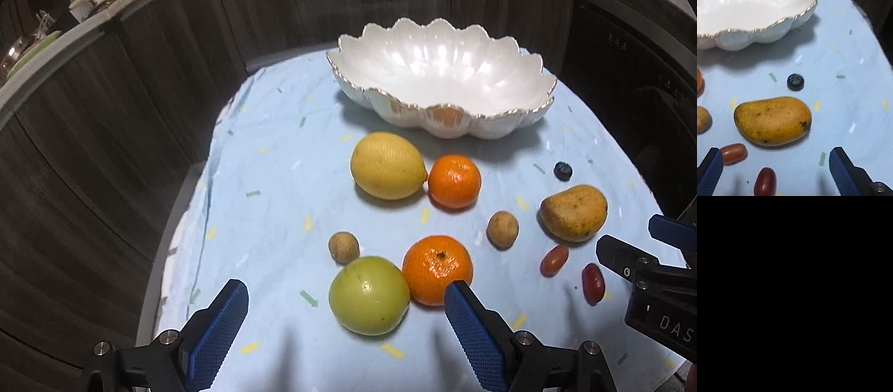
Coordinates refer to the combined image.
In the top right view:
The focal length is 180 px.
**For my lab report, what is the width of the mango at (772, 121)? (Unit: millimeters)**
46 mm.

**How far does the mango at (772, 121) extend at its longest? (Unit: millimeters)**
72 mm.

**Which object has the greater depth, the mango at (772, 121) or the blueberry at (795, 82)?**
The blueberry.

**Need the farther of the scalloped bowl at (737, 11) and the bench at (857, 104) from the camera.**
The scalloped bowl.

